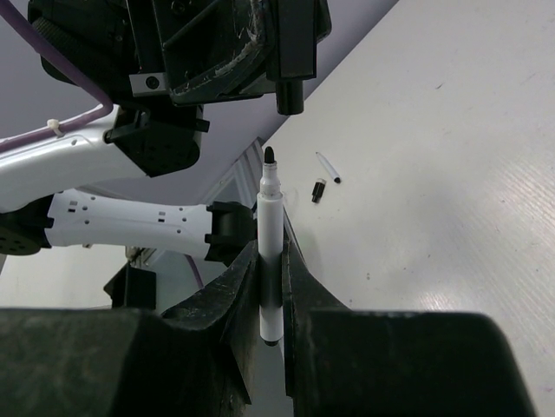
How far away does point (x=57, y=56) sit from the point where this was shot? (in millimeters)
I'd estimate 211 mm.
distance camera point (x=381, y=58)
(in millimeters)
Its depth is about 575 mm.
What's the depth to point (x=269, y=212)? (in millimeters)
Roughly 116 mm.
please estimate depth for point (x=1, y=266)
(in millimeters)
Its depth is about 2352 mm.
Using depth, how far is point (x=34, y=53) from point (x=143, y=135)? (in millimeters)
I'd say 399 mm.
Camera distance of point (x=182, y=98)? (in millimeters)
The camera is 153 mm from point (x=182, y=98).
What's the range from the camera to point (x=34, y=53)? (in millimeters)
514 mm.
